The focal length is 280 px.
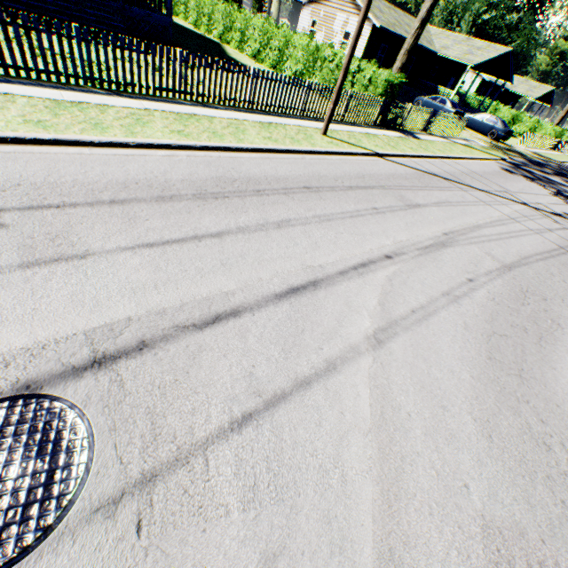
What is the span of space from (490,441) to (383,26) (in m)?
32.2

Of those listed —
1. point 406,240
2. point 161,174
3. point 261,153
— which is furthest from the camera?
point 261,153

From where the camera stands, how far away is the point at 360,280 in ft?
15.4

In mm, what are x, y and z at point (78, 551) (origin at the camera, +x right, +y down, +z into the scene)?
(-1296, 1687, 1791)

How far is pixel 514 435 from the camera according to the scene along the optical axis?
331 centimetres

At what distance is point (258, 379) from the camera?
2951mm

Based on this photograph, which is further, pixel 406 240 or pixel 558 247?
pixel 558 247

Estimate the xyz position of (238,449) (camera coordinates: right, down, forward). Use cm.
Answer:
(-39, 142, 244)

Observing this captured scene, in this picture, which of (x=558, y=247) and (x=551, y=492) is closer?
(x=551, y=492)

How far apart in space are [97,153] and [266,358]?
5226 millimetres

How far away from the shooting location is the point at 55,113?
230 inches

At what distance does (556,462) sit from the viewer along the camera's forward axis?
3.20m

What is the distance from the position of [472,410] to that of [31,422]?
4.40 metres

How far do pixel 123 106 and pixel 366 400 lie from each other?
8.56 metres

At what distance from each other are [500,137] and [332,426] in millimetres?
32159

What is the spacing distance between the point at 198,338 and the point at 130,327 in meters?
0.70

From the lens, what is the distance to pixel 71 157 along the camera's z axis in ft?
16.5

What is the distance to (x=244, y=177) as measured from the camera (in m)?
6.36

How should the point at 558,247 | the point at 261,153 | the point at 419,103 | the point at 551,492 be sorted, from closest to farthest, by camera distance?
the point at 551,492 < the point at 261,153 < the point at 558,247 < the point at 419,103

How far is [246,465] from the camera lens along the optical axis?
237 cm

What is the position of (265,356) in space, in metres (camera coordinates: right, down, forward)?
(-0.20, 0.81, 3.17)

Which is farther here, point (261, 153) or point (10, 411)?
point (261, 153)

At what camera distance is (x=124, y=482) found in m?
2.09
